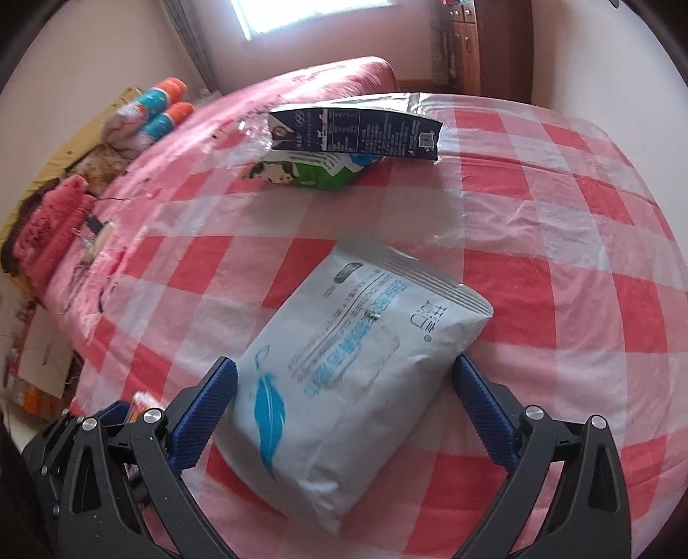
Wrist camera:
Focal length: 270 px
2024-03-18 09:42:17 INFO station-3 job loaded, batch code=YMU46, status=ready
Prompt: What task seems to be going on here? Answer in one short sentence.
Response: A gripper seems to be picking up or putting down a packet on a table.

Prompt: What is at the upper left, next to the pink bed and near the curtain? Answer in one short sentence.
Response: It is a pair of rolled-up items in white, blue and orange.

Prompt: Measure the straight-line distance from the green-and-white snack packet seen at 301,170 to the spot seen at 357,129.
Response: They're about 0.055 m apart.

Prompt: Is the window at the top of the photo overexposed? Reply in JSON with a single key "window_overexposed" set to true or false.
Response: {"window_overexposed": true}

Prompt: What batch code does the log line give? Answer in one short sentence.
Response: The batch code is YMU46.

